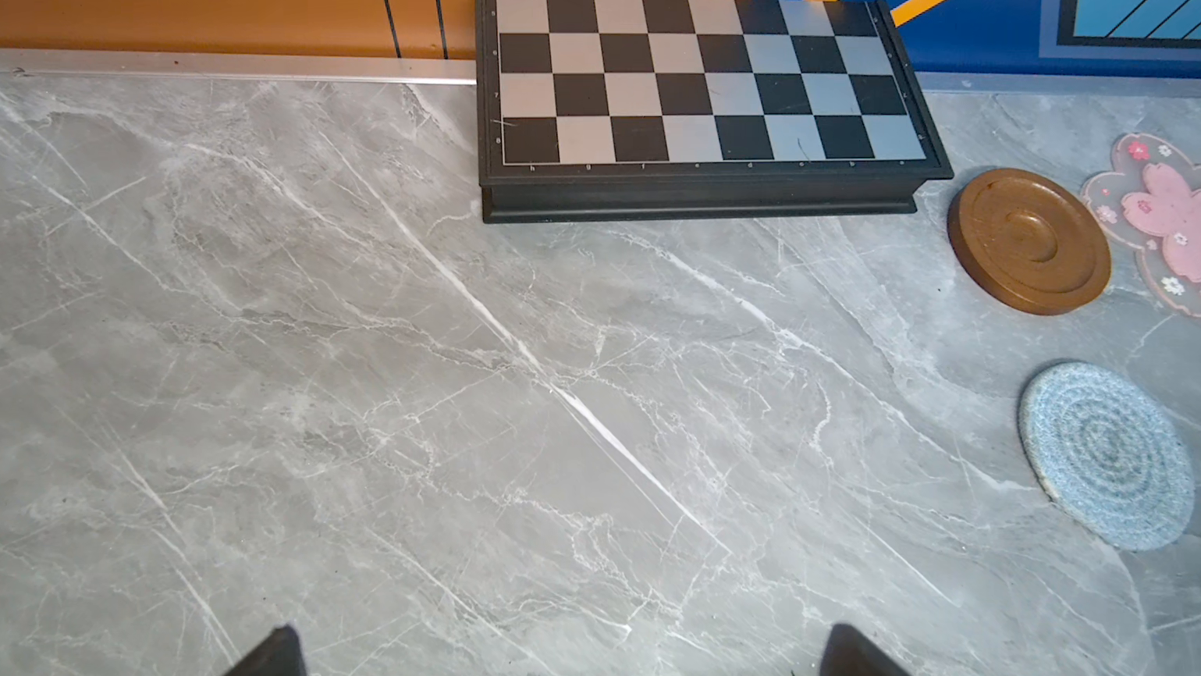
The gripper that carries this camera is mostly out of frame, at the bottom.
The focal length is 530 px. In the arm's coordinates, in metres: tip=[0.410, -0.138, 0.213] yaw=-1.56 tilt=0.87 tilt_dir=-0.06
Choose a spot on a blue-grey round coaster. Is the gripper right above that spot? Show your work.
Blue-grey round coaster: pixel (1106, 453)
Spot straight below the gripper: (527, 620)
Offset right in the image ≈ 0.365 m
Offset up in the image ≈ 0.085 m
Image right, in the arm's axes = (cos(yaw), sin(yaw)) = (cos(-1.56), sin(-1.56)) = (0.011, -1.000)
Image up, in the arm's axes = (-sin(yaw), cos(yaw)) = (1.000, 0.011)
Move = offset right * image right + offset up * image up = 0.365 * (0.011, -1.000) + 0.085 * (1.000, 0.011) = (0.089, -0.364) m
Goal = tip + move = (0.410, -0.138) + (0.089, -0.364) = (0.499, -0.502) m
Distance to move = sqrt(0.089^2 + (-0.364)^2) = 0.375 m
Lined up (within 0.02 m)? 0.375 >= 0.02, so no
